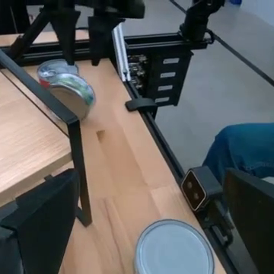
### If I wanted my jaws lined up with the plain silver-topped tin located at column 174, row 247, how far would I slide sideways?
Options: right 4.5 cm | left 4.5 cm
right 4.5 cm

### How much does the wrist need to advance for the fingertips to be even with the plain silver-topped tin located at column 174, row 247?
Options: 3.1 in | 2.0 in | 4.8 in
4.8 in

